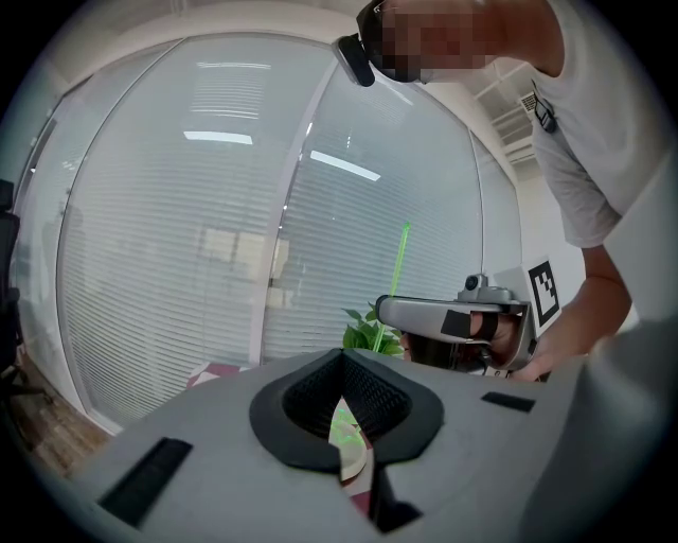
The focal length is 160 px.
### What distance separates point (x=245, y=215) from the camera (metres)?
Somewhere near 0.400 m.

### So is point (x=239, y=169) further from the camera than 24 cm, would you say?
yes

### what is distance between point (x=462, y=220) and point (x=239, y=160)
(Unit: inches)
Estimated: 39.0 in.

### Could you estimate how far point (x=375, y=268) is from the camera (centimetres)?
It's 52.8 cm away.

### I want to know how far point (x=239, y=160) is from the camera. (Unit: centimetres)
I'd estimate 38.6 cm.

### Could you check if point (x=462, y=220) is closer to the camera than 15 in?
no

